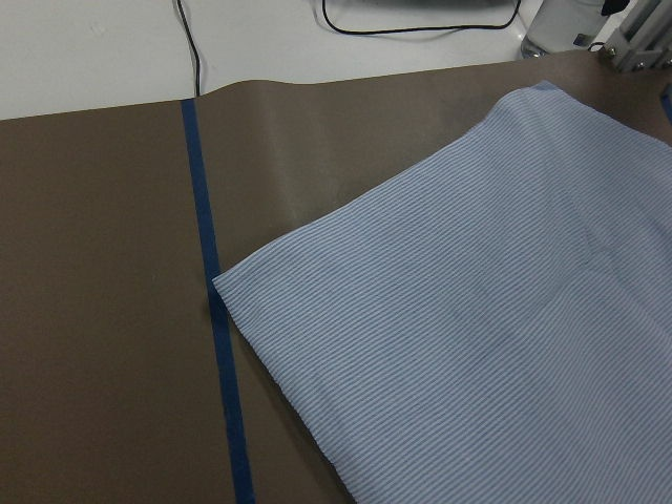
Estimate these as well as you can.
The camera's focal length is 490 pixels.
I'm wondering how far the point at 214,96 is from the point at 391,51.
A) 43.4 inches
B) 5.2 inches
C) 21.5 inches
D) 10.6 inches
D
Let me check the distance from the point at 510,347 to the point at 434,55.
A) 24.1 inches
B) 6.2 inches
C) 15.3 inches
D) 9.7 inches
C
Which of these is closer to the viewer: the point at 510,347 or the point at 391,51?
A) the point at 510,347
B) the point at 391,51
A
Measured from the camera, is the point at 434,55 farther than the point at 214,96?
A) No
B) Yes
B
Estimate the camera's range to the point at 151,87.
A) 10.9 inches
B) 20.1 inches
C) 5.9 inches
B
How far does the point at 587,146 sit from the point at 166,474?
A) 15.1 inches
B) 10.6 inches
A
Depth-wise, the point at 166,474 or the point at 587,146: which comes first?
A) the point at 166,474
B) the point at 587,146
A
